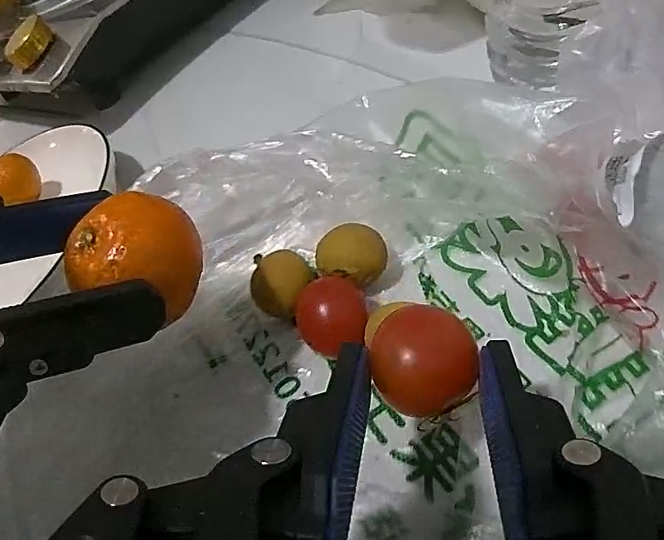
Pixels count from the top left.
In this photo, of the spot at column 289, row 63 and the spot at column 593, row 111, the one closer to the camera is the spot at column 593, row 111.
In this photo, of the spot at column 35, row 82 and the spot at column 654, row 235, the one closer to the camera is the spot at column 654, row 235.
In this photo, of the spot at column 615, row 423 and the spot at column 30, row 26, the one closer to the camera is the spot at column 615, row 423.
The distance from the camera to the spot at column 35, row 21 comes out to 29.0 centimetres.
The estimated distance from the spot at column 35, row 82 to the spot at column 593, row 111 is 34.6 centimetres.
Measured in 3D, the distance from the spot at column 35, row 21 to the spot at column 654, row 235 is 38.9 centimetres.
